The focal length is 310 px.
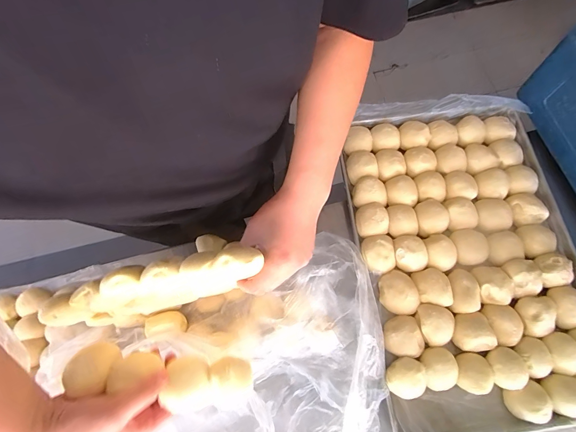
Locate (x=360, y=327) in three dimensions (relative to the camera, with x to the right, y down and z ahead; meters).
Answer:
(0.113, 0.172, 0.473)

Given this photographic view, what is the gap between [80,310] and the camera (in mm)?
413

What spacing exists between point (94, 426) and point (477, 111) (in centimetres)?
81.0

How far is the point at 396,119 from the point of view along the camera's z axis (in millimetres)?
658

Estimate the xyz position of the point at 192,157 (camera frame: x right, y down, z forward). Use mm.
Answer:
(-90, -56, 305)

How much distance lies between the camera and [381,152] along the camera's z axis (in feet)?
2.041

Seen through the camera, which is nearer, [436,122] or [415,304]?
[415,304]

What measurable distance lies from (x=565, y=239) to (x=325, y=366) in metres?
0.501

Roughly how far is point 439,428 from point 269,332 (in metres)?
0.310

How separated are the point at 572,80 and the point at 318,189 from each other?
54.8 centimetres

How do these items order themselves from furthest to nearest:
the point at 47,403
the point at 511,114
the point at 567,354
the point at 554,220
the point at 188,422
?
1. the point at 511,114
2. the point at 554,220
3. the point at 567,354
4. the point at 188,422
5. the point at 47,403

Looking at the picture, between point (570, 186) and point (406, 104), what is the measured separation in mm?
371

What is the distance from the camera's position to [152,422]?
1.249 ft

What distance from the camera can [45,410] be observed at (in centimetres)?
34.4

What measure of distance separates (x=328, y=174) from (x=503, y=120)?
19.22 inches

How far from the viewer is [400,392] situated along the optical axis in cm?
47.5

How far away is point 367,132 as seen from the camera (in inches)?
25.24

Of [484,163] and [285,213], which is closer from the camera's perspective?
[285,213]

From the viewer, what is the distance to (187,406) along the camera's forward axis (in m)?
0.392

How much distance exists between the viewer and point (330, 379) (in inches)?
19.16

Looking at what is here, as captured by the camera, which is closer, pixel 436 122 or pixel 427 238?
pixel 427 238

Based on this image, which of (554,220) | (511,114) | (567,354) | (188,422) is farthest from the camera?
(511,114)

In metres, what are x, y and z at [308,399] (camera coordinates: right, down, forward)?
(0.035, 0.298, 0.500)
